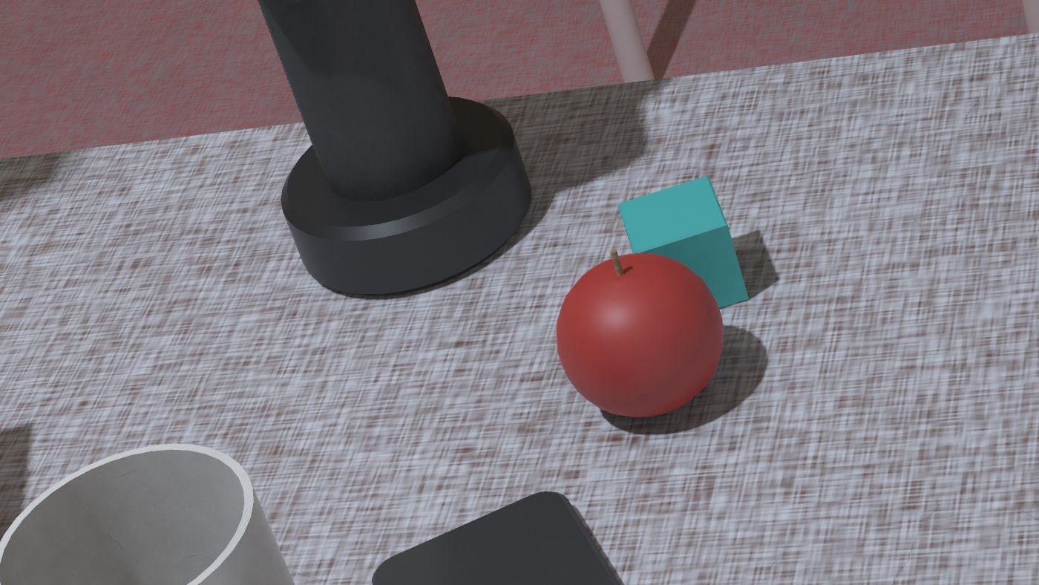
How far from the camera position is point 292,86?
1.127 meters

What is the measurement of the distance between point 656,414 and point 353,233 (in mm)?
171

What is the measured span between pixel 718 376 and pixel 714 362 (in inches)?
1.03

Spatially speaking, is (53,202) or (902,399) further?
(53,202)

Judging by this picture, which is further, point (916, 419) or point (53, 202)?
point (53, 202)

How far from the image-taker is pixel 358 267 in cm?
113.5

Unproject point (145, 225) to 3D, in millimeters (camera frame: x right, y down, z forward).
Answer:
(-165, -30, 1244)

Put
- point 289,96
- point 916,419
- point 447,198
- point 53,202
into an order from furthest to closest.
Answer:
point 289,96, point 53,202, point 447,198, point 916,419

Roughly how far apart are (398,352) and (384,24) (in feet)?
0.421

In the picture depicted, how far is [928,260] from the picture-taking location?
3.489ft

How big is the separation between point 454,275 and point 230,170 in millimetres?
168

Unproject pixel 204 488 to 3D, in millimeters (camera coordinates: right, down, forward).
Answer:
(-103, 64, 925)

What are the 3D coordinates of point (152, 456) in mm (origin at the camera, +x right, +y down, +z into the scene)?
(-120, 53, 923)

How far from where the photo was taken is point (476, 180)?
1.131 meters

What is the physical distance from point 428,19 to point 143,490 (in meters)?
1.919

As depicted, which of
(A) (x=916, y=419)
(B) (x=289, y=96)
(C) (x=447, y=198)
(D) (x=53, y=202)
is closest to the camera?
(A) (x=916, y=419)

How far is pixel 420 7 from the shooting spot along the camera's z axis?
9.333ft

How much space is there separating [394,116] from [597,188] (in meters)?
0.099

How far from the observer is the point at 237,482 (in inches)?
35.65

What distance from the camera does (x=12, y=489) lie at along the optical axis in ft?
3.634

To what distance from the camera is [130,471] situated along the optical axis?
36.47 inches

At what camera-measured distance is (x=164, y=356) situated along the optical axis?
3.787 ft

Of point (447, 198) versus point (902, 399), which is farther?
point (447, 198)
